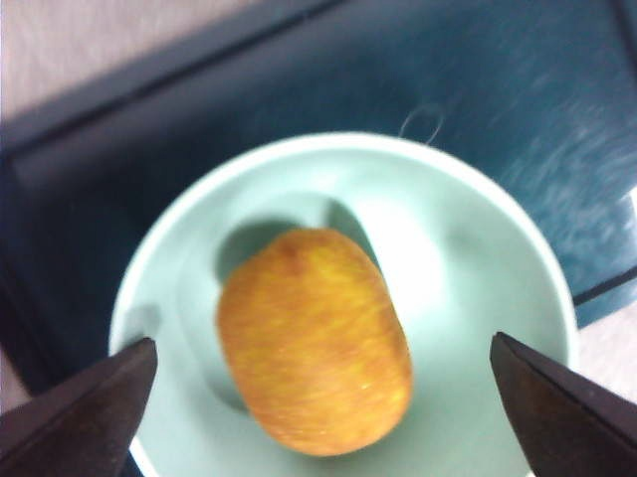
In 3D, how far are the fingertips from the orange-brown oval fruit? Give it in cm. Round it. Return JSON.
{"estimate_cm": 1}
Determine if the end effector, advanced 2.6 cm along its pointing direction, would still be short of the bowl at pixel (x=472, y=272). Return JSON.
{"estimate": true}
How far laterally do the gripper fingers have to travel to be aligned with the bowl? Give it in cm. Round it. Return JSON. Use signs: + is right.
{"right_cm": 5}
